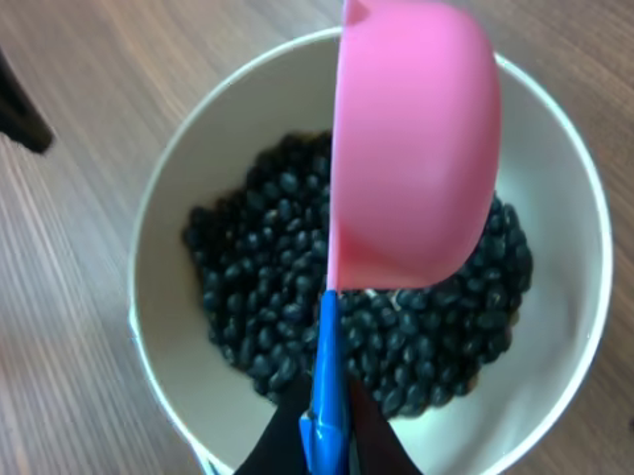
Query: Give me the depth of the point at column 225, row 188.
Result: About 21.1cm.
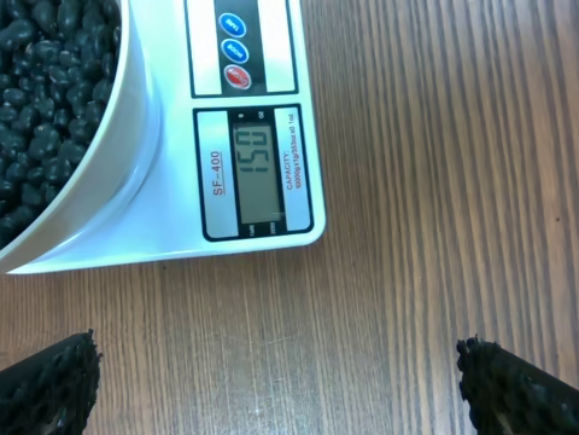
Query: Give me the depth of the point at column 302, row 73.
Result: About 21.0cm.
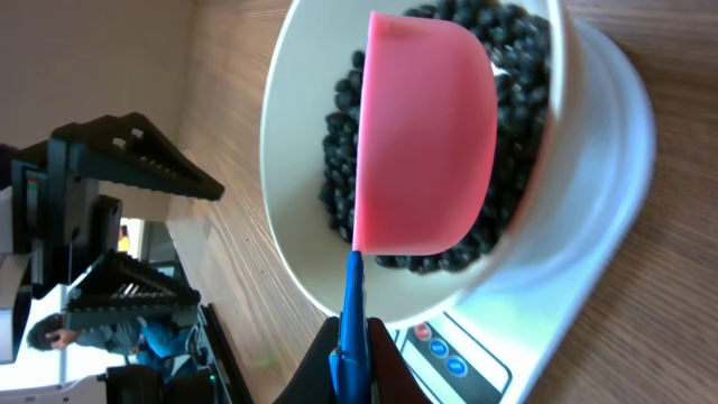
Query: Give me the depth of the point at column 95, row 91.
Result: About 70.5cm.
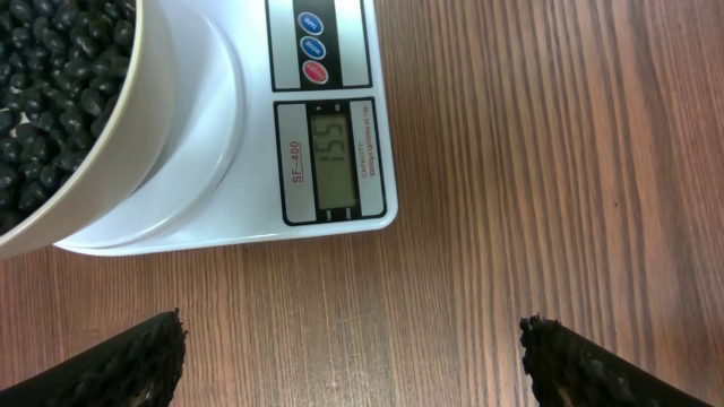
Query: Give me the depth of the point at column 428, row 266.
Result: About 21.5cm.
